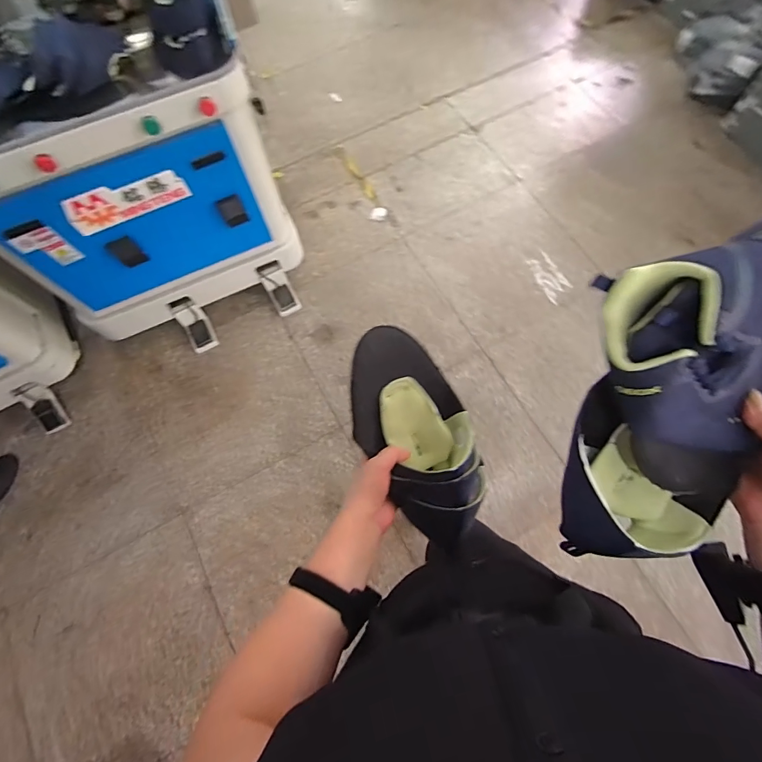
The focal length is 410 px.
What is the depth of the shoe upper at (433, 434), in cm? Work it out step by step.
Opposite edges: (359, 340), (471, 525)
Real size ≈ 28.1 cm
Size in pixels = √((471 − 359)² + (525 − 340)²) = 216 px
Depth = focal length × real size / size in pixels = 410 × 28.1 / 216 = 53.3 cm
